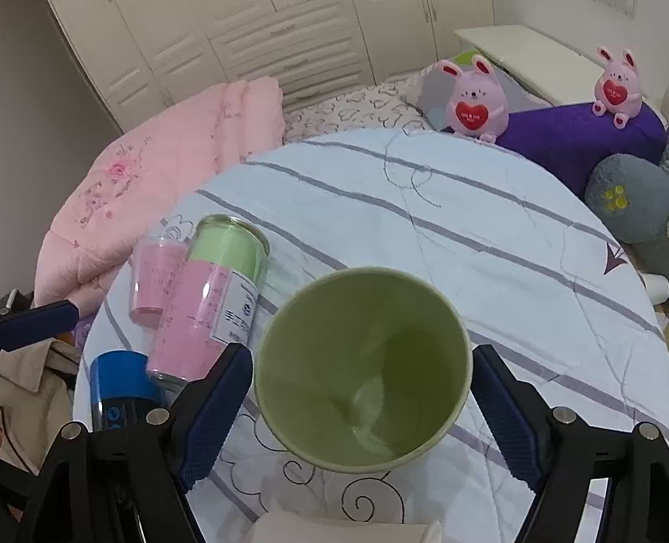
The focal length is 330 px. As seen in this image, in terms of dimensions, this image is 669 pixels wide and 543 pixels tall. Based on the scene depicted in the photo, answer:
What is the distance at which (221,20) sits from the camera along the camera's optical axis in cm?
130.9

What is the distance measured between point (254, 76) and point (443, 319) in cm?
190.5

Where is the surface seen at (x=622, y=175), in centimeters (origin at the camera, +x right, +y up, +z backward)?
(52.8, 17.6, -42.5)

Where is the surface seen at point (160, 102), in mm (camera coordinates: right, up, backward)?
(-1065, 992, -1616)

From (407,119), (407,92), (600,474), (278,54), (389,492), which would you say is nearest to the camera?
(600,474)

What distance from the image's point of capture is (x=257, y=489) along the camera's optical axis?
0.584 ft

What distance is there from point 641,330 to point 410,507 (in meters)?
0.189

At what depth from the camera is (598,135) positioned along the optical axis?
44.8 centimetres

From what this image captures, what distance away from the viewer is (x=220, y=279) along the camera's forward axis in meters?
0.218

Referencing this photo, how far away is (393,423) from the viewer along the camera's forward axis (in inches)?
6.25

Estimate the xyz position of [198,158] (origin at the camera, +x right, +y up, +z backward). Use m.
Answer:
(-0.398, 0.322, -0.866)

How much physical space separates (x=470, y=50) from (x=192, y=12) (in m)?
1.401

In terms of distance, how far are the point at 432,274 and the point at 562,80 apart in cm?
101.1

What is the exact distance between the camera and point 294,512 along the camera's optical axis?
6.45 inches

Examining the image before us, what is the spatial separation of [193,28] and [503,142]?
171.6 centimetres

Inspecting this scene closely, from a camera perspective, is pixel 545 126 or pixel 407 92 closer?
pixel 545 126

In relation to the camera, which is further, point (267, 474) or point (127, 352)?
point (127, 352)

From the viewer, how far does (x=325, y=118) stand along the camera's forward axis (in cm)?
127.6

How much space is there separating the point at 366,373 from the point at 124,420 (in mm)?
167

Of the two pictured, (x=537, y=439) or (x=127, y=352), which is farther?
(x=127, y=352)

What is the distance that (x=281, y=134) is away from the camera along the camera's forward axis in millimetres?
1034

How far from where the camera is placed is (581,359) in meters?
0.160

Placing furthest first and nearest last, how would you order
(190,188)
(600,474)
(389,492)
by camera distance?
1. (190,188)
2. (389,492)
3. (600,474)
